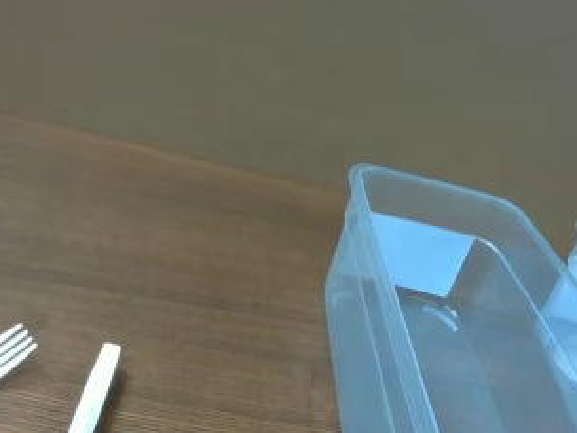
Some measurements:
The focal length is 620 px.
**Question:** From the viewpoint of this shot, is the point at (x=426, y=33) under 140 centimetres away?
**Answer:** yes

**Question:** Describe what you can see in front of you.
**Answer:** I see a brown wood-grain surface with a translucent, bluish plastic bin on the right. At the lower left are the tines of a white fork and the end of a white, stick-like object. Behind the surface is a plain grey-brown background.

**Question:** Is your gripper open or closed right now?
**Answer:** I can't tell, because my gripper's fingers aren't clearly visible in this view.

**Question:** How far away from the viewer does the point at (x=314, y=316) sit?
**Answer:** 43.4 centimetres

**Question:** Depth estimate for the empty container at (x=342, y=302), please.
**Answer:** 40.4 centimetres

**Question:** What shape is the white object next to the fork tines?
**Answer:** The part I can see is long, narrow and straight, like a flat stick.

